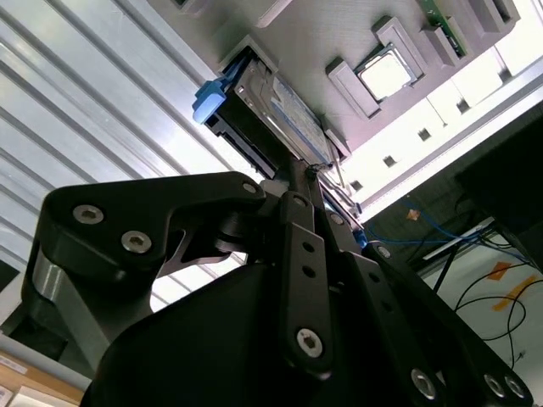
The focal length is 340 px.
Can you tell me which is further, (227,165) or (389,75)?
(227,165)

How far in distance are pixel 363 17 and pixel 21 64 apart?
29.4 cm

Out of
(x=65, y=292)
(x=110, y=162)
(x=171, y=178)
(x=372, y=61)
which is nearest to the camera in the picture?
(x=65, y=292)

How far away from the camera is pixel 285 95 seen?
0.241 metres

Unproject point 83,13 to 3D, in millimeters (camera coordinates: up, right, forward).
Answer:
(154, -153, 272)

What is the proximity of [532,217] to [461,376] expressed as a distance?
1103 mm

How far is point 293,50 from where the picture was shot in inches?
10.82

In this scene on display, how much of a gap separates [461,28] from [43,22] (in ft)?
1.112

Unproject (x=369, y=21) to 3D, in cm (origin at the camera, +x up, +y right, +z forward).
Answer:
(14.2, 7.8, 26.3)

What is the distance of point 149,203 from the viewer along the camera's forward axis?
3.39 inches

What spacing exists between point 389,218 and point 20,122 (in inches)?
47.74

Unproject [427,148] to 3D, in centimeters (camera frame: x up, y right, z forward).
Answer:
(5.1, 15.1, 32.2)

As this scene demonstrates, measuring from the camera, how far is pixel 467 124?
0.309 metres

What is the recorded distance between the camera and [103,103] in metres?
0.307

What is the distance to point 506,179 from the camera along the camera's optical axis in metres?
1.097

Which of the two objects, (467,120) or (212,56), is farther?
(467,120)

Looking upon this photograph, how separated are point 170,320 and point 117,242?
0.020 metres

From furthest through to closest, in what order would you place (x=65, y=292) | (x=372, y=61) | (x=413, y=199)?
(x=413, y=199) > (x=372, y=61) > (x=65, y=292)

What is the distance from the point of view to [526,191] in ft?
3.316

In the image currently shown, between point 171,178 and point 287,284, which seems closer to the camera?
point 287,284

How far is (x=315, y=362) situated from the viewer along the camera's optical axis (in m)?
0.061

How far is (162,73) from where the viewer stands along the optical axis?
29.3 centimetres

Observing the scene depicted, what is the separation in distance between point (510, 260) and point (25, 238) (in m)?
1.394
